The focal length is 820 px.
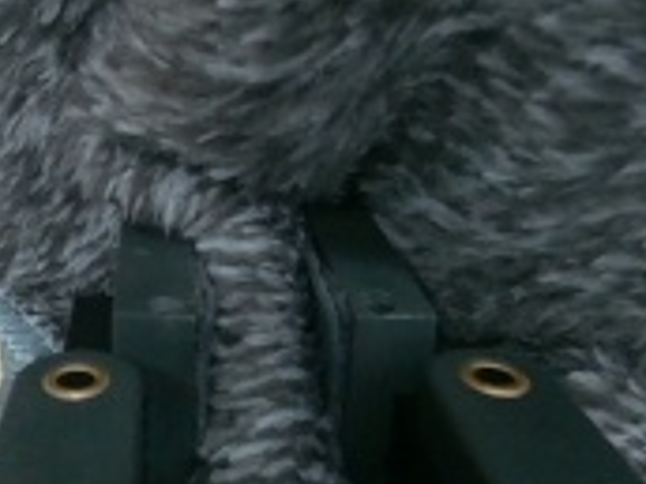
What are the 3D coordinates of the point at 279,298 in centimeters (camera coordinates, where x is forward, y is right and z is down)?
(8.7, -0.5, 0.6)

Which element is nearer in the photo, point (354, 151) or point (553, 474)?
point (553, 474)

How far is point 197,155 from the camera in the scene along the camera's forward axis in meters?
0.09

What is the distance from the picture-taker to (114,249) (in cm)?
9.0

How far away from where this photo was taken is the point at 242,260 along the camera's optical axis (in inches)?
3.46

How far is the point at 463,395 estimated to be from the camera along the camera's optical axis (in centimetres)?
7.2

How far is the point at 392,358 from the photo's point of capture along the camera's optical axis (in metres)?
0.08

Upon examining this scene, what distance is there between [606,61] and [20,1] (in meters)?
0.06

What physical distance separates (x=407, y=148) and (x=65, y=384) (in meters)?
0.05

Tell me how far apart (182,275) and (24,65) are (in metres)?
0.03

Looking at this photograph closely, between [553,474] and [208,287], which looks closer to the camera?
[553,474]

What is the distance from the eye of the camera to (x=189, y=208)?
0.09m

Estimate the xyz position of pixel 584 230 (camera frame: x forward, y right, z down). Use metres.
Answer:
(0.092, 0.027, -0.001)

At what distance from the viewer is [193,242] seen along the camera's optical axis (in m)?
0.09

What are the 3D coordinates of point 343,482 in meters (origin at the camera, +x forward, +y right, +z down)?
(0.080, 0.002, 0.023)

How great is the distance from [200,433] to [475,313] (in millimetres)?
38

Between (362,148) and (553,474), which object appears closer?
(553,474)

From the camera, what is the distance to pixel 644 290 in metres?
0.10

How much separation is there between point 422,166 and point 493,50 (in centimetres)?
1.6

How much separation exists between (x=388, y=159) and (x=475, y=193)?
0.033 ft

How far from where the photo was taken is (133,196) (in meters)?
0.09
